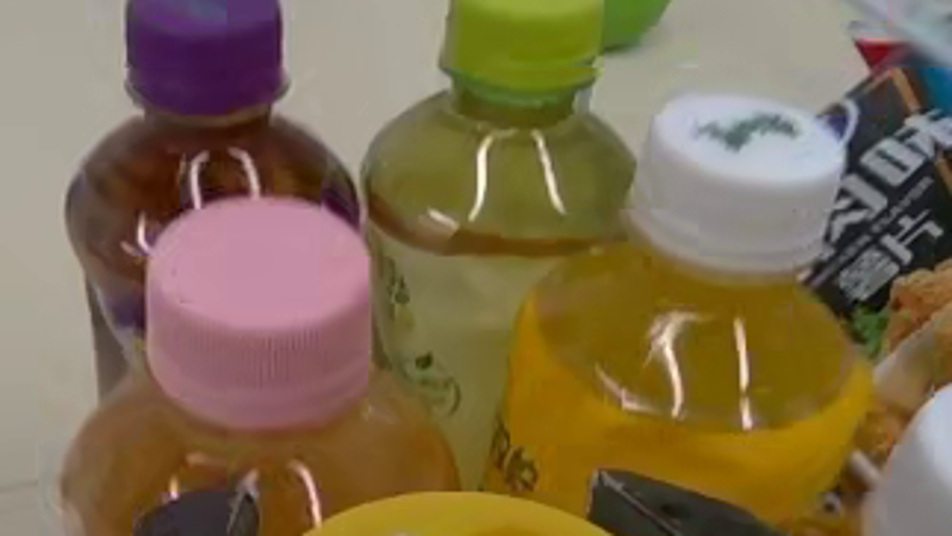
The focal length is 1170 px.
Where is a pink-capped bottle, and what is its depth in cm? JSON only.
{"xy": [257, 396], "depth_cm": 14.7}
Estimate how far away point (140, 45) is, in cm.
21.2
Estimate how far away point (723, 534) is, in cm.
8.2
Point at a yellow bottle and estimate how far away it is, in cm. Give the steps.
Pixel: (679, 354)
Opposite edges: (539, 280), (846, 340)
Span in the image = √((846 − 539)² + (340 − 280)²) = 313 px
Physical span ≈ 5.1 cm
Distance = focal length × physical span ÷ span in the image = 1170 × 5.1 ÷ 313 = 19.1 cm
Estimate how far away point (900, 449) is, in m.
0.132
